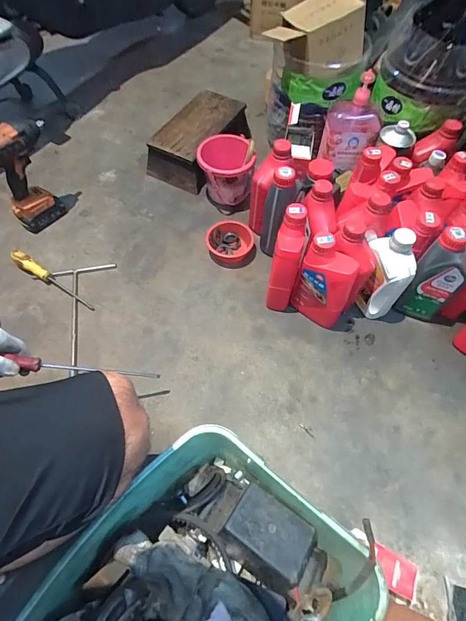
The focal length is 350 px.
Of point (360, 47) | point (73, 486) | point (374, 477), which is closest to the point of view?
point (73, 486)

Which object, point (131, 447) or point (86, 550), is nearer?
point (131, 447)

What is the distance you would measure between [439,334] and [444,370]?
90mm

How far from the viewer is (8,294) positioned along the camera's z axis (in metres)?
0.84

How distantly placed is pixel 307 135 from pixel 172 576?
1.00m

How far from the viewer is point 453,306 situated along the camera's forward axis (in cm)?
79.2

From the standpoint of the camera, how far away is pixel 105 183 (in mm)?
1048

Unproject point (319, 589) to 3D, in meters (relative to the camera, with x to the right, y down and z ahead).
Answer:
(0.120, 0.389, 0.480)

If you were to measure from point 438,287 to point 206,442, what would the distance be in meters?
0.56

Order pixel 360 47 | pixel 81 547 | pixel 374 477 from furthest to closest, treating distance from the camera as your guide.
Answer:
1. pixel 360 47
2. pixel 374 477
3. pixel 81 547

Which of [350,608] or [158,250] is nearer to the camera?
[350,608]

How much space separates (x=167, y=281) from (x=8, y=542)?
0.62 metres

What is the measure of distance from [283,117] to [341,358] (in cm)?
71.1

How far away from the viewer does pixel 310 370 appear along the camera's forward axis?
0.75 m

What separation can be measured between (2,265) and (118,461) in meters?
0.75

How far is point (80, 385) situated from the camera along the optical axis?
1.235 feet

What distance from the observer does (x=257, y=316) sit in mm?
822

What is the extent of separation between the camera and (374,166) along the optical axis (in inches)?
30.87

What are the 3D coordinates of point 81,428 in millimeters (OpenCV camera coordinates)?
(-149, 116, 344)

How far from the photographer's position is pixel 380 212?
2.283 feet

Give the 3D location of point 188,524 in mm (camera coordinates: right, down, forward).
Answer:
(-67, 319, 517)

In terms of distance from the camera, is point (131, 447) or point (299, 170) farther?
point (299, 170)

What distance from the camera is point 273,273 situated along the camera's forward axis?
2.381ft
